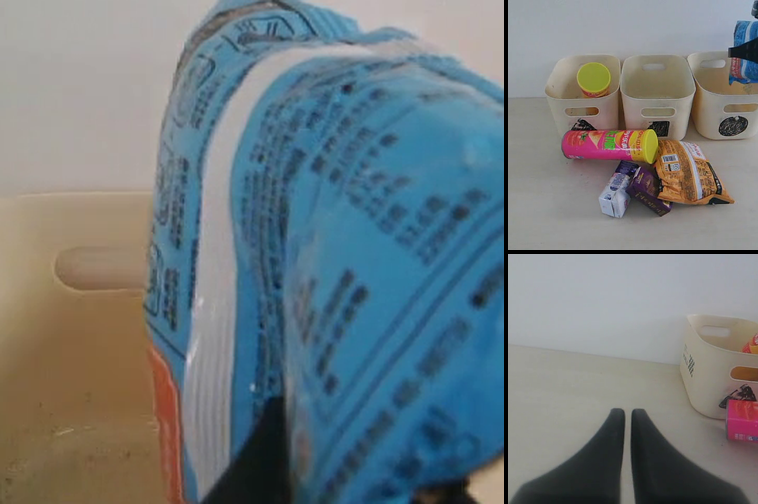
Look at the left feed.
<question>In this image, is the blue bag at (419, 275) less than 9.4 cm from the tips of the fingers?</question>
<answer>yes</answer>
